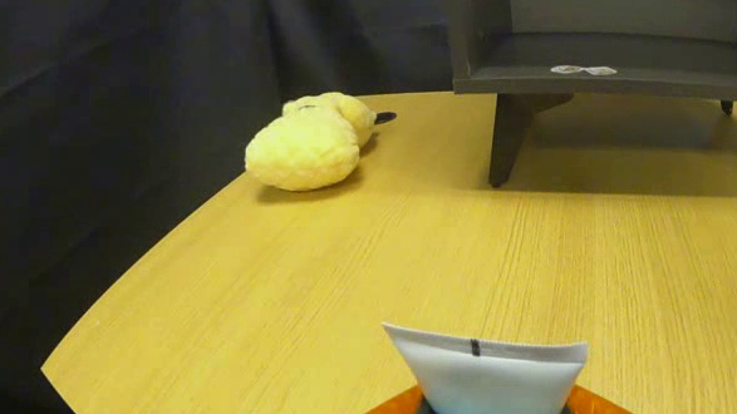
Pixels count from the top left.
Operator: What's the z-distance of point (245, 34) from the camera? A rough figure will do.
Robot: approx. 34 in
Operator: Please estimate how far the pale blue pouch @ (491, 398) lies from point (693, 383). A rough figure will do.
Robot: approx. 6 in
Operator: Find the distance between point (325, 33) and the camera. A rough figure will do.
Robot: approx. 35 in
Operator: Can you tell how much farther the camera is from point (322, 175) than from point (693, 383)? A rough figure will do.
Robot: approx. 12 in
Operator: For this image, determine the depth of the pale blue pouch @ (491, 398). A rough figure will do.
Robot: approx. 4 in
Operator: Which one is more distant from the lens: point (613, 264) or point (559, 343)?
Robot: point (613, 264)
